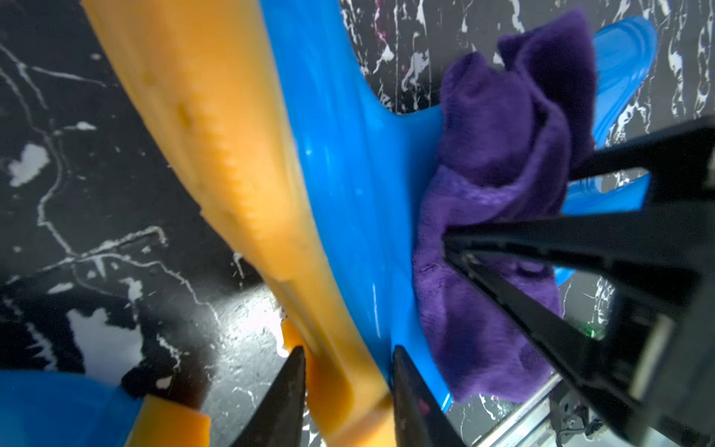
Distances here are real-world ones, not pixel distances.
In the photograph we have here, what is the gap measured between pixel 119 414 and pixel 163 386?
0.102ft

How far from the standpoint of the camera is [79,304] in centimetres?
9.7

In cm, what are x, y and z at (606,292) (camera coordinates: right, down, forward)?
(26.4, 7.1, 25.5)

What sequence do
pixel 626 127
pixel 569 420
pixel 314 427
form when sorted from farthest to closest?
1. pixel 569 420
2. pixel 626 127
3. pixel 314 427

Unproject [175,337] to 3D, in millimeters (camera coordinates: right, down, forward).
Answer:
(-78, 50, 112)

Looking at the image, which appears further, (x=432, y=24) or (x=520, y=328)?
(x=432, y=24)

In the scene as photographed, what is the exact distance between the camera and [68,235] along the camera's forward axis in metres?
0.092

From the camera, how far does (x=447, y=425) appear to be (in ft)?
0.200

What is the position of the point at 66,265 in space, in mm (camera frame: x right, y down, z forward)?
(-106, 16, 94)

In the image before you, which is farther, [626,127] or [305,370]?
[626,127]

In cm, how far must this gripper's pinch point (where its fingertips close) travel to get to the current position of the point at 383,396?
2.0

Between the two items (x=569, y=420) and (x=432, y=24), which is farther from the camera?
(x=569, y=420)

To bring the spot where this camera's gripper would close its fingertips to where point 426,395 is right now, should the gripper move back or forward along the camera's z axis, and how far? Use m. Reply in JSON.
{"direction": "back", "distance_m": 0.026}

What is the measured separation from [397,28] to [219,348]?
170 mm

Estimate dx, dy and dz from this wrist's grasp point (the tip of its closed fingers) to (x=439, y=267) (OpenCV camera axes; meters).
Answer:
(0.044, -0.028, 0.027)

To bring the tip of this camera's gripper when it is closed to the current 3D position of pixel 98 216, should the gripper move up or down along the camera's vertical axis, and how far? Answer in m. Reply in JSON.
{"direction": "up", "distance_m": 0.051}

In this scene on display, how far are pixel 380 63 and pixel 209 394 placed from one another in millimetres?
174

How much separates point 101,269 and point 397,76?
0.500ft

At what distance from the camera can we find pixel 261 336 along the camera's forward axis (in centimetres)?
12.7

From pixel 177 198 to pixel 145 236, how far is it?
1.9 centimetres

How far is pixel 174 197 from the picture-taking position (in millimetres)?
102

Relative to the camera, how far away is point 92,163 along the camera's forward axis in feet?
0.298

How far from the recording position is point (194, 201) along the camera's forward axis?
105 mm

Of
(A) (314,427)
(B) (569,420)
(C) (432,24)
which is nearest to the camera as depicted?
(C) (432,24)

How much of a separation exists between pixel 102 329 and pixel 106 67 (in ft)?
0.310

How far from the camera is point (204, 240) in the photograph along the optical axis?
109 mm

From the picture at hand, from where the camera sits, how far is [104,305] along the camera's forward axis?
10.0cm
